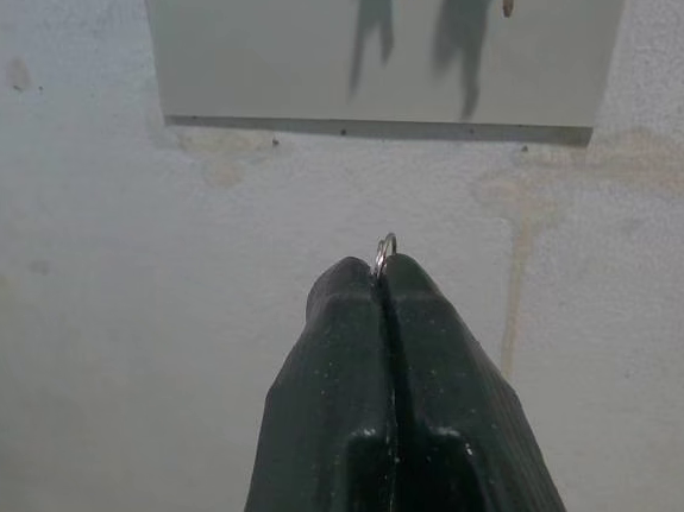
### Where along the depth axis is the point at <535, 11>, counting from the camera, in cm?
Roughly 25.1cm

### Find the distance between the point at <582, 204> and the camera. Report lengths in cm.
Roughly 29.0cm

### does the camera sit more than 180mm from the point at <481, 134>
Yep

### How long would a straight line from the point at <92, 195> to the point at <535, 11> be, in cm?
Roughly 35.4cm

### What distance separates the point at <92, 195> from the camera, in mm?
Roughly 400mm

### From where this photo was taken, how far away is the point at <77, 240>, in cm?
Roughly 42.7cm

